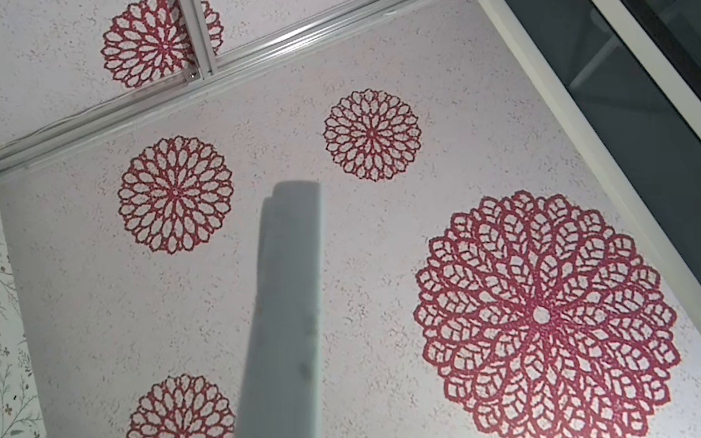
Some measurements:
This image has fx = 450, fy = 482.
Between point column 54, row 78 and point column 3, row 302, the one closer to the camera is point column 3, row 302.
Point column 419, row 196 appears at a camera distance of 0.809m.
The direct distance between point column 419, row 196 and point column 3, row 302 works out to 0.668m.
